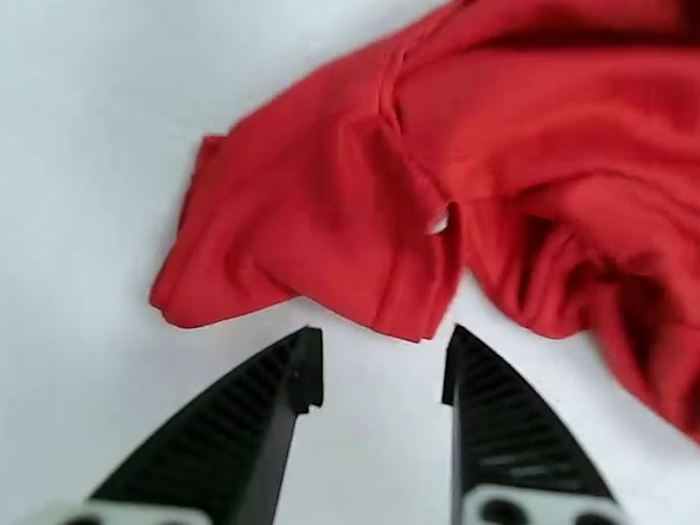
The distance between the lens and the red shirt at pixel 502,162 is 6.8 inches.
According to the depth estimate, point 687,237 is 6.2 inches from the camera.
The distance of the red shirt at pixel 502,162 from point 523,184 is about 0.4 inches.
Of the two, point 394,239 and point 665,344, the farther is point 394,239.
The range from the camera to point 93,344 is 8.8 inches.
